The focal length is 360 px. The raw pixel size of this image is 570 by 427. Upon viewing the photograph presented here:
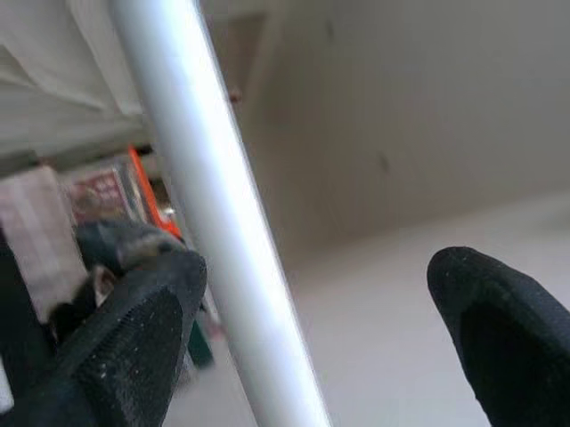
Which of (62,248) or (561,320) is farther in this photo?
(62,248)

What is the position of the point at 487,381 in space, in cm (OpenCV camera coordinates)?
(4.2, 3.6, 7.4)

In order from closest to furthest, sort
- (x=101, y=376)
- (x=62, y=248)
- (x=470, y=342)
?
(x=101, y=376) < (x=470, y=342) < (x=62, y=248)

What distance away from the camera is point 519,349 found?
0.06 metres

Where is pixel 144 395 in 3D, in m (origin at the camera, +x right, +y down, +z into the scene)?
(-0.026, 0.035, 0.067)

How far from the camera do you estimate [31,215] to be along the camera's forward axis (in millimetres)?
946

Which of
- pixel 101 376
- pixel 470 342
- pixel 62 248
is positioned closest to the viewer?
pixel 101 376

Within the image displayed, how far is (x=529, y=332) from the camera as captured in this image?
6.3 centimetres

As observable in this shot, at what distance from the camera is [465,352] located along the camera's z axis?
8.3 centimetres

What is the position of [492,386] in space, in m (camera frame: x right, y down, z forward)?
(0.042, 0.036, 0.073)

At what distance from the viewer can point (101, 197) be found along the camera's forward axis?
100.6 cm

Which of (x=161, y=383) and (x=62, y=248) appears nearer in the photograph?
(x=161, y=383)

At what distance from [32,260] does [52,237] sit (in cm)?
7.2

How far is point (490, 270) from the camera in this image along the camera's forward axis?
7.6 cm

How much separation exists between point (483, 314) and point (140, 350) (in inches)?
2.64

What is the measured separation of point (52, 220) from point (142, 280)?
1078 millimetres

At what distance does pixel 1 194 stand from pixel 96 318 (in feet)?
3.67

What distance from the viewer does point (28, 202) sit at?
0.95m

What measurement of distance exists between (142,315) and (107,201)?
1052mm

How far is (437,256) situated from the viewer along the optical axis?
94mm

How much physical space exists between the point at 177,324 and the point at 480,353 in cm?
6.5

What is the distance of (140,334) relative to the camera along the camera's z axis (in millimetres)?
65
